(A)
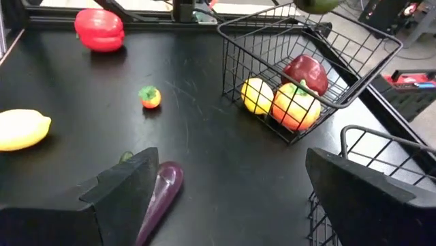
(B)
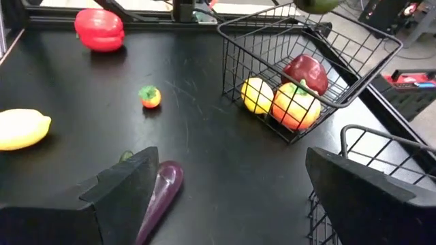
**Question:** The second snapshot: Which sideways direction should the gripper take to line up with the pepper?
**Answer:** left

